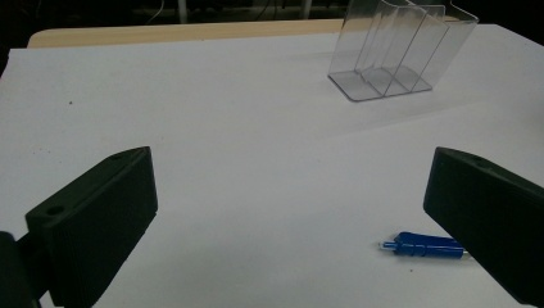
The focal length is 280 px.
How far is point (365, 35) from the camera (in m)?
0.291
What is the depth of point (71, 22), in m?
1.416
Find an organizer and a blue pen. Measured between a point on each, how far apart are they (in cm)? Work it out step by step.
Organizer: pixel (403, 36), depth ≈ 27.8 cm
Blue pen: pixel (415, 245), depth ≈ 18.5 cm
Difference in the image plane ≈ 18.3 cm
Depth difference = 27.8 - 18.5 = 9.3 cm
Distance = √(difference in the image plane² + depth difference²) = √(18.3² + 9.3²) = 20.5 cm
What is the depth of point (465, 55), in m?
0.431
